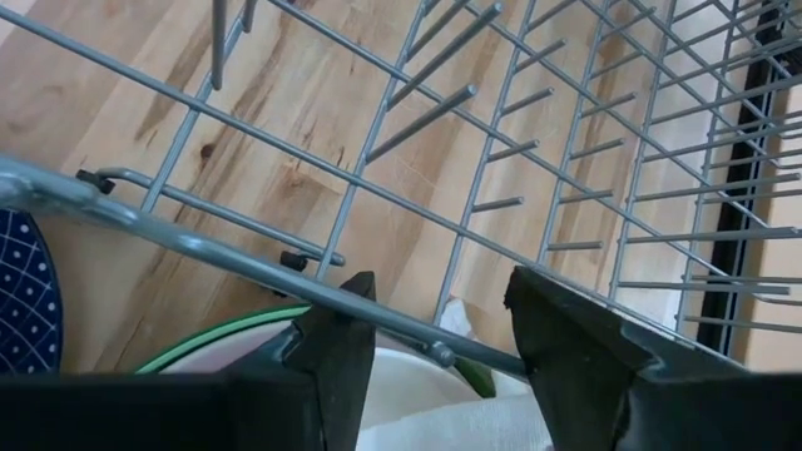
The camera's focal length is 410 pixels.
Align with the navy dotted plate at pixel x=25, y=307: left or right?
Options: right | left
left
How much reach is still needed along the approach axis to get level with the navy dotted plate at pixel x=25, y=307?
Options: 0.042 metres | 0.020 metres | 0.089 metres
0.042 metres
